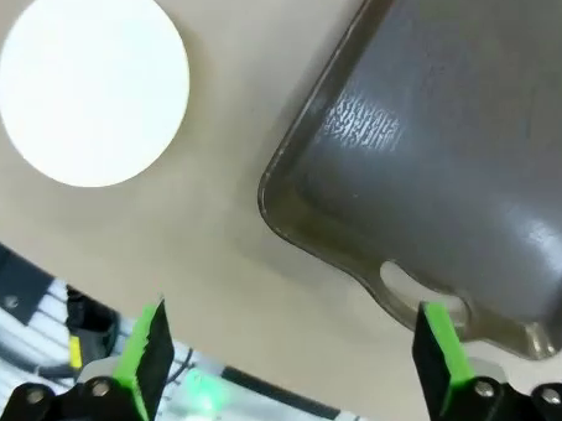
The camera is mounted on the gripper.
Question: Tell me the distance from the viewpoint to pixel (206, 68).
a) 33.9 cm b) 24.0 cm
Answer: b) 24.0 cm

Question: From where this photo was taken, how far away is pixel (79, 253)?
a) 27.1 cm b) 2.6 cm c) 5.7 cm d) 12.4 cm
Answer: a) 27.1 cm

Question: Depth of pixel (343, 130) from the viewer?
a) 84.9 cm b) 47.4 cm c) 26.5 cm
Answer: c) 26.5 cm

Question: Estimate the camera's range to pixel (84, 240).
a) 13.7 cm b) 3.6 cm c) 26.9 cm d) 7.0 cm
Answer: c) 26.9 cm

